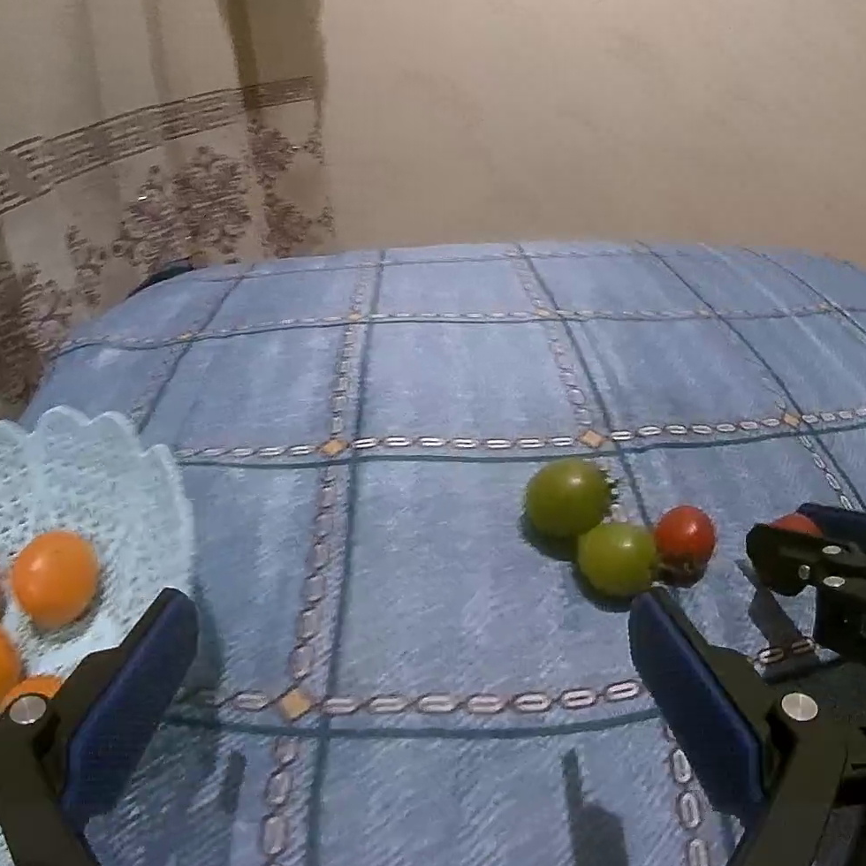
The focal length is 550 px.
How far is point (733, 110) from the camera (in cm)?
82.3
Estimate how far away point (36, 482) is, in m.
0.217
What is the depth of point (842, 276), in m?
0.395
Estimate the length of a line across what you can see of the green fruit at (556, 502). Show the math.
True size ≈ 3.6 cm
Endpoints: (527, 517), (607, 477)
Size in pixels = √((607 − 527)² + (517 − 477)²) = 89 px
